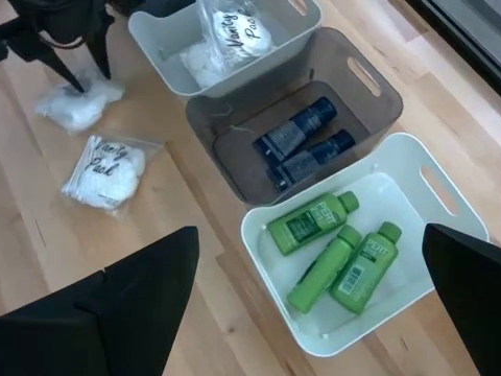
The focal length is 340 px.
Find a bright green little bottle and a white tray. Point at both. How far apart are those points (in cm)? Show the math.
Bright green little bottle: pixel (321, 273), depth ≈ 32.9 cm
White tray: pixel (398, 197), depth ≈ 39.3 cm
Gap across the image ≈ 11.8 cm
Depth gap = 39.3 - 32.9 = 6.4 cm
Straight-line distance = √(gap across the image² + depth gap²) = √(11.8² + 6.4²) = 13.4 cm
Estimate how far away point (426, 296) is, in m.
0.360
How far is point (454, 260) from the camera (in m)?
0.097
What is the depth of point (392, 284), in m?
0.361
